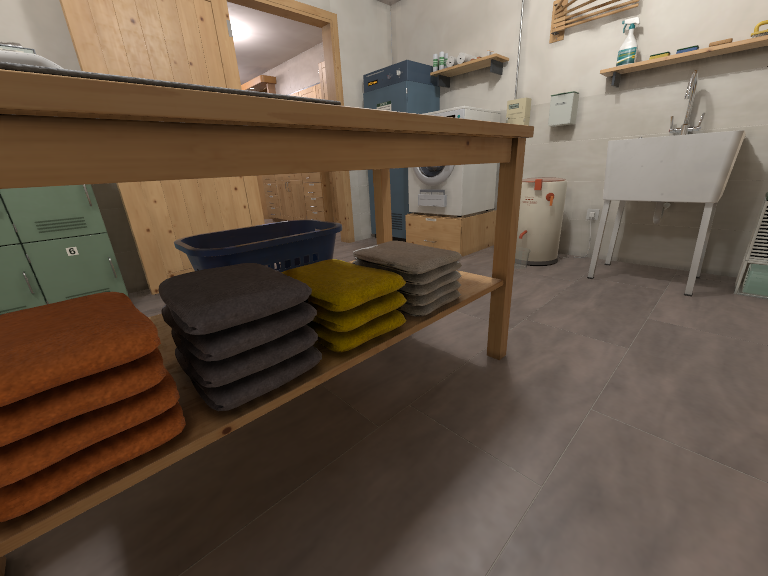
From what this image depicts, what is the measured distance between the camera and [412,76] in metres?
2.968

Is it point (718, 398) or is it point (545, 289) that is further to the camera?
point (545, 289)

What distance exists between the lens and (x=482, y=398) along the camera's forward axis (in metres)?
1.144

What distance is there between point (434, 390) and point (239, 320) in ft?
2.696

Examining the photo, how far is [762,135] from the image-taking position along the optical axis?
74.28 inches

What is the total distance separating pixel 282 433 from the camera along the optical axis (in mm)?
1035

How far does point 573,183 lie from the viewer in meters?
2.638

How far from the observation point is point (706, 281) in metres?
2.077

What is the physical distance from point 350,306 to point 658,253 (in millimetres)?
2637

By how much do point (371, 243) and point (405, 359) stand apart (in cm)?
235.5

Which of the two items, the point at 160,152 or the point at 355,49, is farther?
the point at 355,49

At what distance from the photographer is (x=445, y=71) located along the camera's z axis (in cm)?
294.5

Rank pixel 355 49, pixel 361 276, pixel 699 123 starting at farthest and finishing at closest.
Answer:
1. pixel 355 49
2. pixel 699 123
3. pixel 361 276

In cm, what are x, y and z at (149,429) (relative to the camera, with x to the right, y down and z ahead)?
(-37.6, 22.7, 52.5)

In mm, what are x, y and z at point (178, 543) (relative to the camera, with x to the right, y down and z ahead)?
(-462, 575, 738)

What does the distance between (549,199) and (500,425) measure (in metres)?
1.911

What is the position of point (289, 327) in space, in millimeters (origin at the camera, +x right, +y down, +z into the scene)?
(-188, 79, 652)

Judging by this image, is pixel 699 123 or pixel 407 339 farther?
pixel 699 123

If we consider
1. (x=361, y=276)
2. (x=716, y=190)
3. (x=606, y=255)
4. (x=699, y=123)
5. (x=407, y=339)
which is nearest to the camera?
(x=361, y=276)

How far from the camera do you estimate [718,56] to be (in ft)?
6.317

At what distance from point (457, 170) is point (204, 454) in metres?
2.531

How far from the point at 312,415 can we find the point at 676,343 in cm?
154.8

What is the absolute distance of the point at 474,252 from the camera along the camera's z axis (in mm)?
3029
